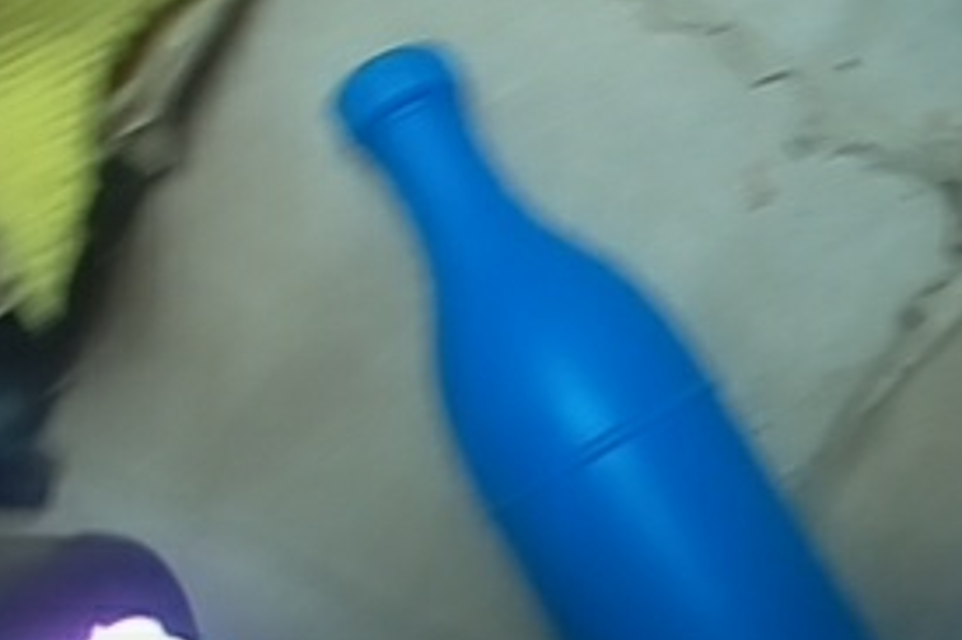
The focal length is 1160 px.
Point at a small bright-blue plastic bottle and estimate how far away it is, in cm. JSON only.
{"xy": [638, 554], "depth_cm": 12.9}
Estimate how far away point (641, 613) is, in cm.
12.9
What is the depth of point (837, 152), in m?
0.15
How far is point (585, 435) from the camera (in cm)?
13.1
